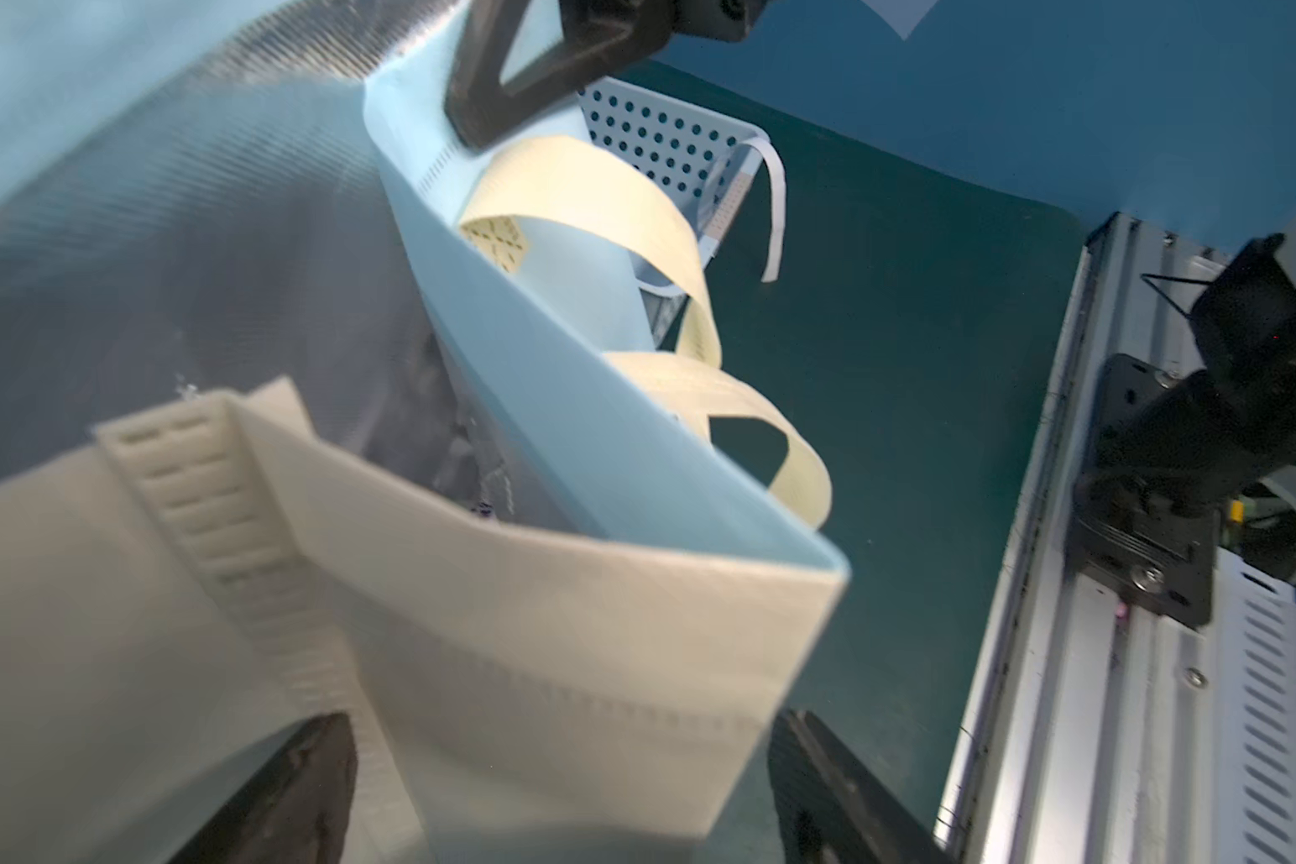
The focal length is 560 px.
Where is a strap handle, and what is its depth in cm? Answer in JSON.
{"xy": [555, 180], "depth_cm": 15.2}
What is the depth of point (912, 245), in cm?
48.9
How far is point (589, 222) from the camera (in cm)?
14.4
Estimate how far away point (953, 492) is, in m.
0.36
